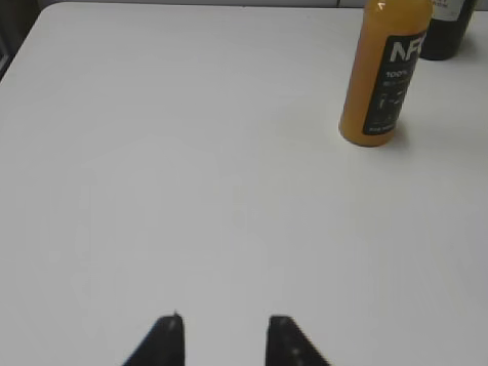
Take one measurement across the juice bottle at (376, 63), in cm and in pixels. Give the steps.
True size ~ 5.2 cm
Edge pixels: (354, 59), (413, 72)
Size in pixels = sqrt((413 - 354)**2 + (72 - 59)**2) = 60 px
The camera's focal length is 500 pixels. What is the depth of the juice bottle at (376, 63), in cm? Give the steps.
Depth = focal length * true size / size in pixels = 500 * 5.2 / 60 = 43.3 cm
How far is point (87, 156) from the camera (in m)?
0.514
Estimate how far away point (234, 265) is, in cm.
41.5
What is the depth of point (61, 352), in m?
0.371
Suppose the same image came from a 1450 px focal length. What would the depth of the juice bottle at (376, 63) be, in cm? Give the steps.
Depth = focal length * true size / size in pixels = 1450 * 5.2 / 60 = 125.7 cm
